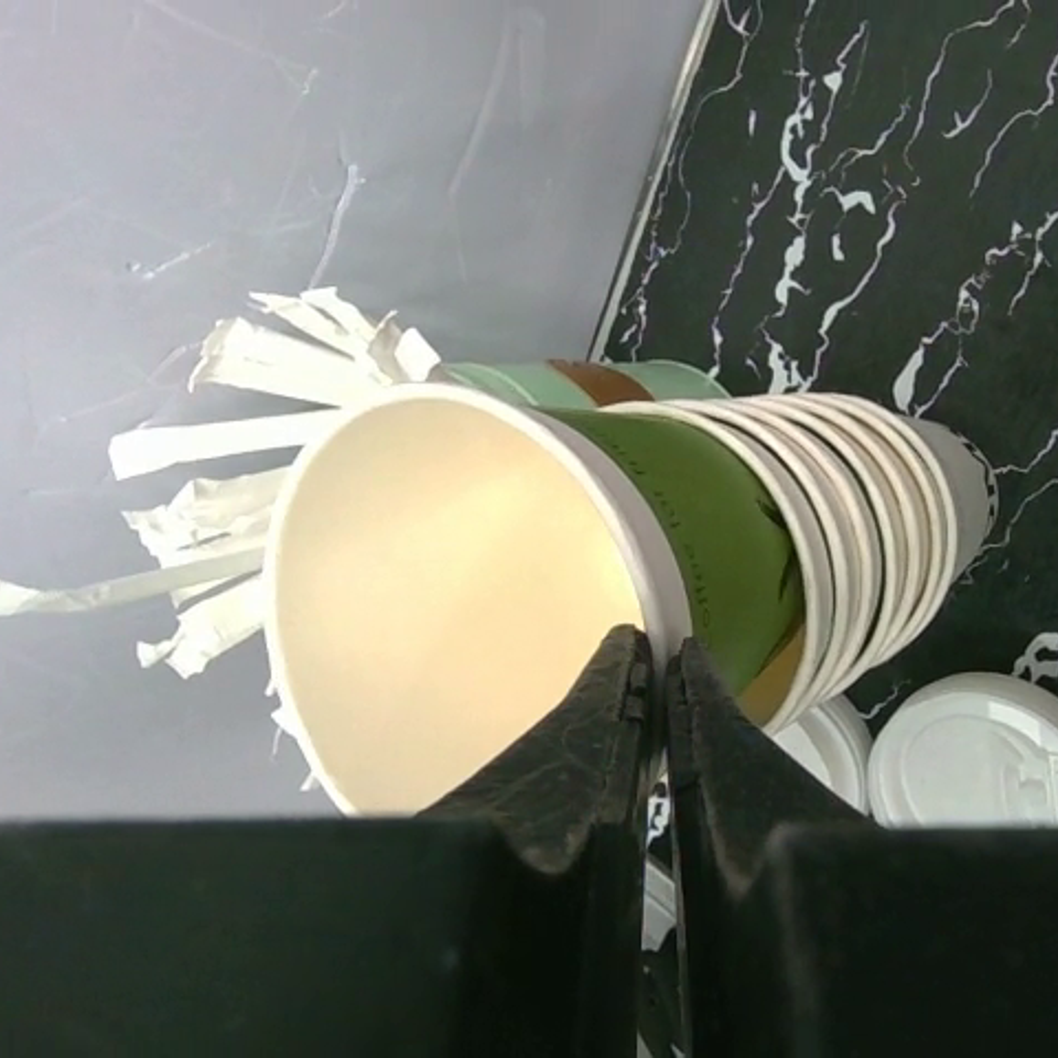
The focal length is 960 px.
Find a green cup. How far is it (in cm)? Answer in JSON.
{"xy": [706, 497], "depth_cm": 16.7}
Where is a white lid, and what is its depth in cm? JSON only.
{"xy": [984, 750], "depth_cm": 37.4}
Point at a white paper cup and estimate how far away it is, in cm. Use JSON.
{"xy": [466, 541], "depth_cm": 19.0}
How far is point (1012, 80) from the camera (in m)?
0.357
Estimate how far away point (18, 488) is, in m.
0.315
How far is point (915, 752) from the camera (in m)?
0.386
